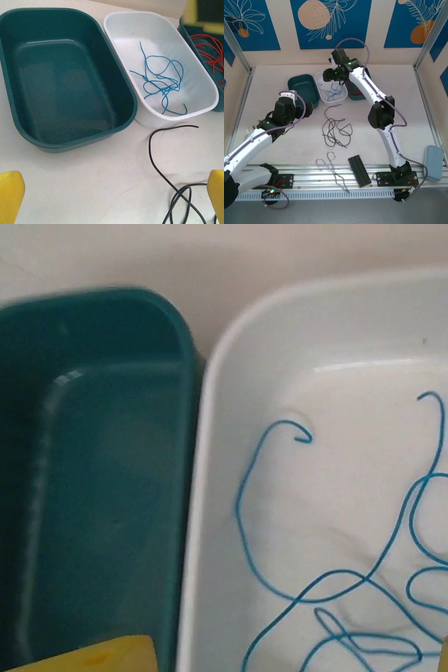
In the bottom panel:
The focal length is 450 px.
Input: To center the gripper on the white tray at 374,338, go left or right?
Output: right
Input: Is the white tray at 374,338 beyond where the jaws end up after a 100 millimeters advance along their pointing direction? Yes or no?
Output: yes
